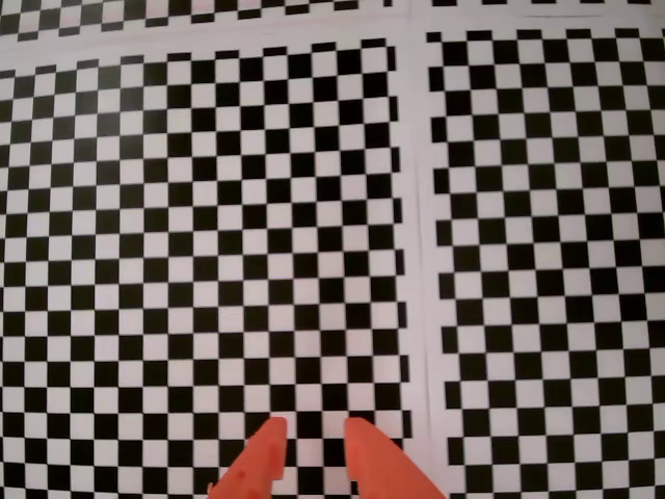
Work out how far the point at (x=336, y=147) is from the point at (x=592, y=278).
[A] 5 inches
[B] 9 inches
[C] 3 inches
[D] 16 inches
C
How far away from the viewer does the point at (x=347, y=308) sit?
[A] 19 inches
[B] 4 inches
[C] 9 inches
[D] 2 inches
B
Give the depth of the point at (x=125, y=368) relative to the camera.
[A] 2 inches
[B] 4 inches
B
Please report the distance between the lens and the point at (x=592, y=278).
[A] 4 inches
[B] 10 inches
[C] 17 inches
[D] 6 inches
A
Calculate the distance from the point at (x=281, y=33) to the point at (x=473, y=23).
[A] 9 inches
[B] 2 inches
[C] 19 inches
[D] 4 inches
B
how far away is the point at (x=473, y=23) from the camera in this shot
[A] 3 inches
[B] 4 inches
B
